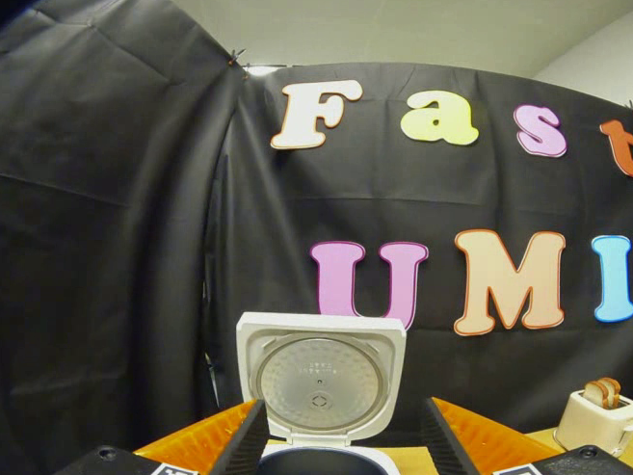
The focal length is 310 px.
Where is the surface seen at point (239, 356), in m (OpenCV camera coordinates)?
(-0.110, 0.182, 0.387)

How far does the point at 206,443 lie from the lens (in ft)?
0.293

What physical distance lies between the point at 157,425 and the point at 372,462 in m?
0.524

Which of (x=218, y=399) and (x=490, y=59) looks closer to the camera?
(x=218, y=399)

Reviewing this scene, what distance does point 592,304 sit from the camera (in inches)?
22.80

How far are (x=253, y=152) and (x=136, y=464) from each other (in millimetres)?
954

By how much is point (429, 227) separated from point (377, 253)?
0.509 feet

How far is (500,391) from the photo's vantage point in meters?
0.604

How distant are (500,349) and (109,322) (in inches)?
35.45

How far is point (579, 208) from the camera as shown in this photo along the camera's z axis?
65.0cm

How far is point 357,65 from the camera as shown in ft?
3.190

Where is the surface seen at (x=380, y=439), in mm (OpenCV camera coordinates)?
(160, 616, 648)

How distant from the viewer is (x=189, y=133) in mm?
780

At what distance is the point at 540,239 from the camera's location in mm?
658

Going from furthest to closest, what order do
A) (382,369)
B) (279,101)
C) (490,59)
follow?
(490,59) → (279,101) → (382,369)

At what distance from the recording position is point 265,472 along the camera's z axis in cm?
33.2

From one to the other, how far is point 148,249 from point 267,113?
662 mm

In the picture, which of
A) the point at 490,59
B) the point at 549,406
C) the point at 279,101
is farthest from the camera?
the point at 490,59

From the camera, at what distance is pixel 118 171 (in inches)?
20.63

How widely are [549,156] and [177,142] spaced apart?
3.493 feet

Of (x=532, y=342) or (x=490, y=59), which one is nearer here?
(x=532, y=342)

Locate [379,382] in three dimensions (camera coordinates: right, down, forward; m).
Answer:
(0.086, 0.233, 0.383)

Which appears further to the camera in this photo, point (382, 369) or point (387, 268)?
point (387, 268)
